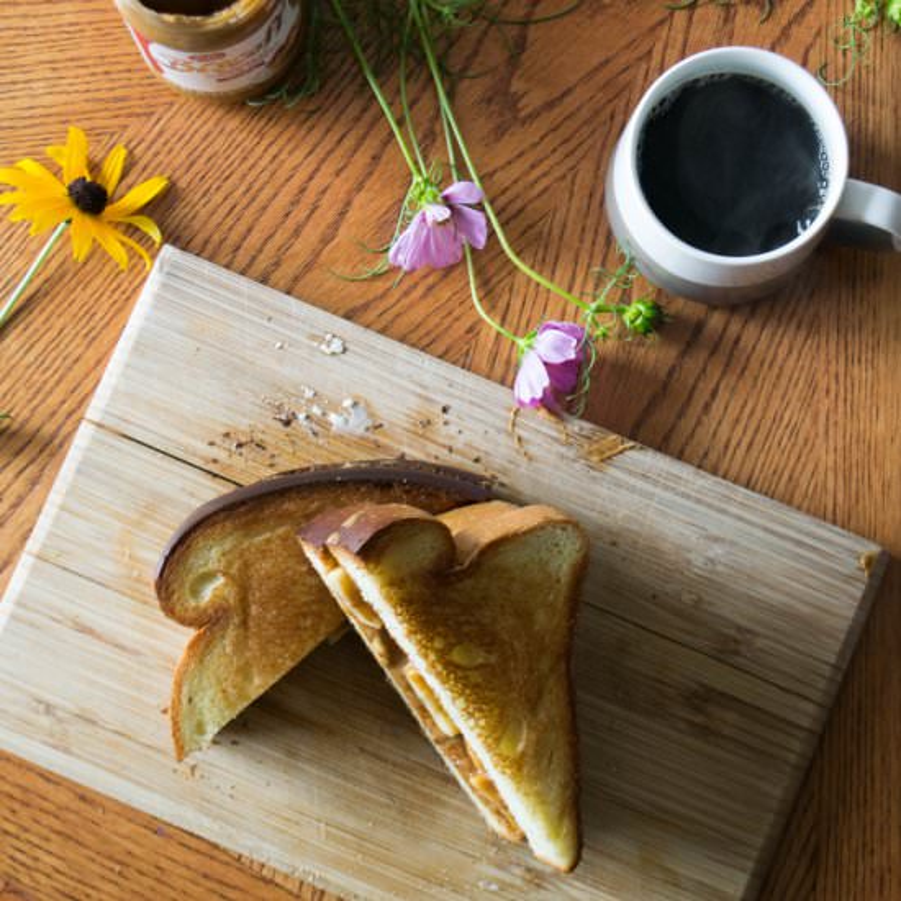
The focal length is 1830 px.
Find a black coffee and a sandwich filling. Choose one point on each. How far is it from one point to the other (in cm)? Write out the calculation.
Black coffee: pixel (733, 166), depth ≈ 69.8 cm
Sandwich filling: pixel (421, 700), depth ≈ 69.3 cm
Difference in the image plane ≈ 23.5 cm
Depth difference = 69.8 - 69.3 = 0.5 cm
Straight-line distance = √(difference in the image plane² + depth difference²) = √(23.5² + 0.5²) = 23.5 cm
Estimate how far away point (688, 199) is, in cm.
69.8
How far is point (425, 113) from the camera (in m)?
0.748
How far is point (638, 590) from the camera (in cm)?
72.2
